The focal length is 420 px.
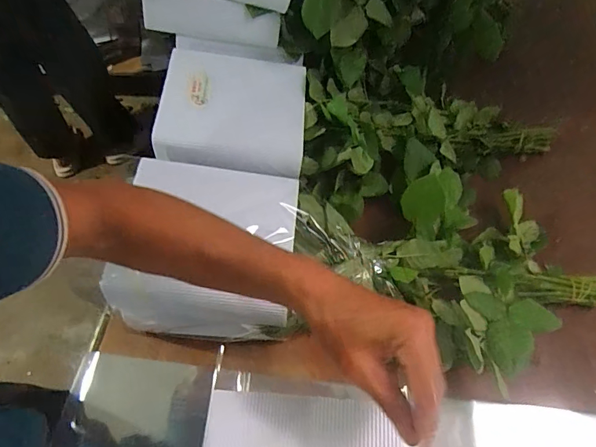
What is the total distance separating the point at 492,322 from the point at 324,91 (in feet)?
1.30

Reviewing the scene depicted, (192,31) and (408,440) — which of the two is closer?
(408,440)

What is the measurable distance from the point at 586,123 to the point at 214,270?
2.427 feet

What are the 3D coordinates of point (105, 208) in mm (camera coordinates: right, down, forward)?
(-153, -12, 336)

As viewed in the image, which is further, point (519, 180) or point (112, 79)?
point (112, 79)

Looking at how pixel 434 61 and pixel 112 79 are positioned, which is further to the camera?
pixel 112 79

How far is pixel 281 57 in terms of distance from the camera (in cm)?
69.5

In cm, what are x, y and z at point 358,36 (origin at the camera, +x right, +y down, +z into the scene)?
(9.4, -28.9, 65.3)

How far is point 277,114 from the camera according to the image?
61.8 centimetres

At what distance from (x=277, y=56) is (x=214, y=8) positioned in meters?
0.12

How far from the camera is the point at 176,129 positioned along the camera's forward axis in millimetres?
590

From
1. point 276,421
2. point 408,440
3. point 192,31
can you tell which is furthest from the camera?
point 192,31

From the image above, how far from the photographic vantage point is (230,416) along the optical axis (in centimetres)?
39.3

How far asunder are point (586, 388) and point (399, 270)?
0.28 metres

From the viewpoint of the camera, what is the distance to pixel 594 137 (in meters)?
0.74

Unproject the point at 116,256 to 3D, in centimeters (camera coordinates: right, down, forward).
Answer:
(-15.9, 2.9, 37.0)

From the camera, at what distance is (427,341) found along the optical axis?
293 mm

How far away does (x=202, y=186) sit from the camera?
556mm

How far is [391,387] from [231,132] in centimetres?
42.9

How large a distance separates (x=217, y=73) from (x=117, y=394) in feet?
1.64

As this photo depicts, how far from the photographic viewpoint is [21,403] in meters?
0.50

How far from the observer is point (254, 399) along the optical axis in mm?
398

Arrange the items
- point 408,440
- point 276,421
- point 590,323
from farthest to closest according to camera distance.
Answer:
point 590,323
point 276,421
point 408,440
